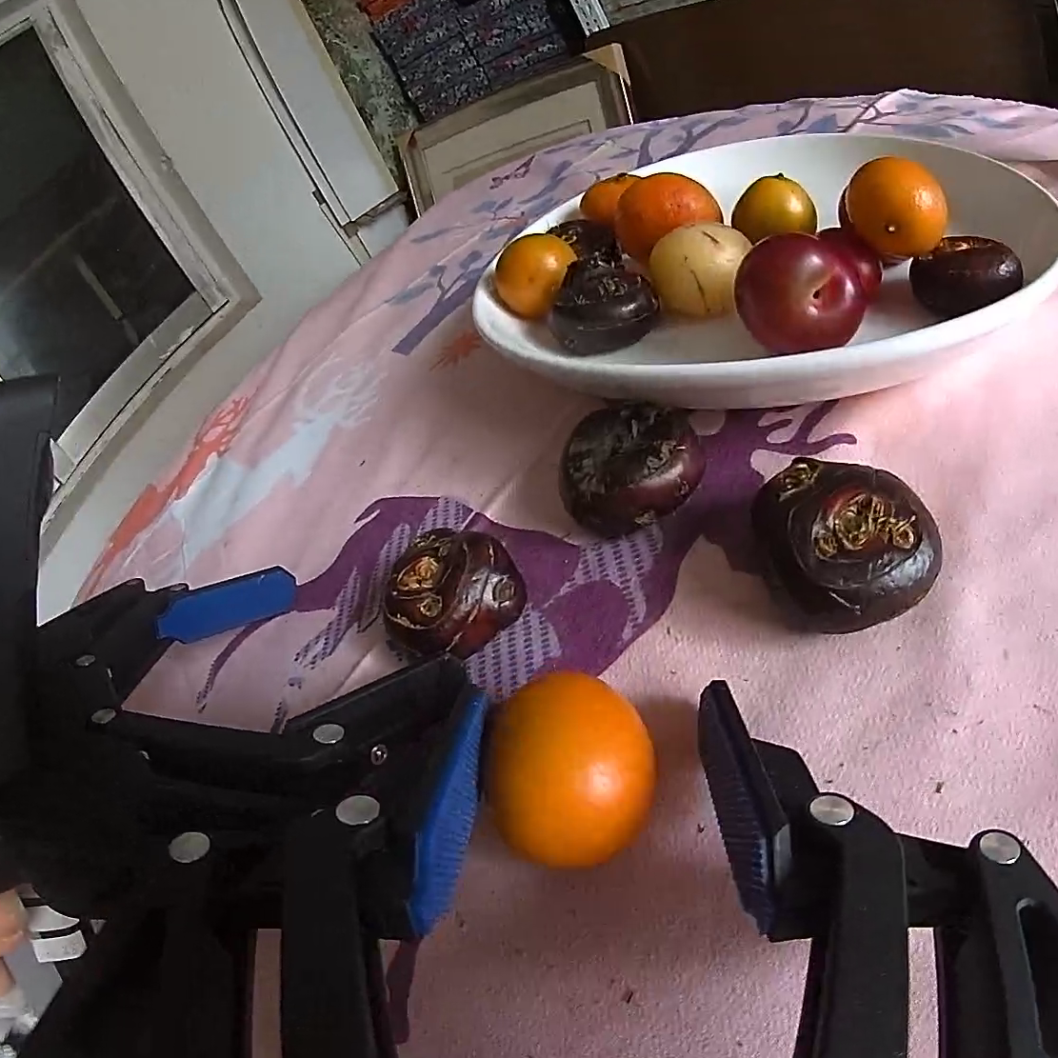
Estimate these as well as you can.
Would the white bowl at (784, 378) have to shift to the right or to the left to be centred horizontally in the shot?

left

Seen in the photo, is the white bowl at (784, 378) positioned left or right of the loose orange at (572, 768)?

right

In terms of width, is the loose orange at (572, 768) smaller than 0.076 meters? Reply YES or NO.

YES

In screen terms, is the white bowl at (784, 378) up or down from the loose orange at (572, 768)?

up

